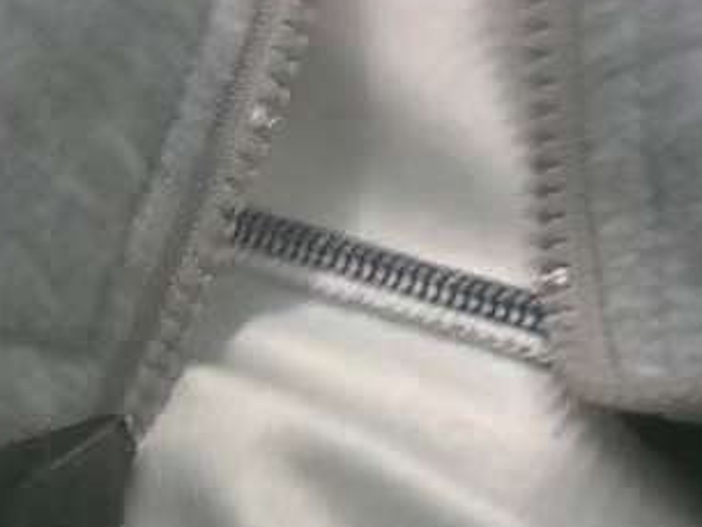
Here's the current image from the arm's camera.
distance from camera to point (x=675, y=272) in centimeters? Return JSON.
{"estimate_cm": 9.2}
How much farther away does point (x=332, y=79) sit than point (x=574, y=489) in centimeters? Return JSON.
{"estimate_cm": 2.4}
How far away from the viewer does point (x=682, y=171) sit in centimeters? Return JSON.
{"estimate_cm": 9.6}
depth of point (x=249, y=162)
(Unit: centimeters) Return JSON.
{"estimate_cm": 10.8}
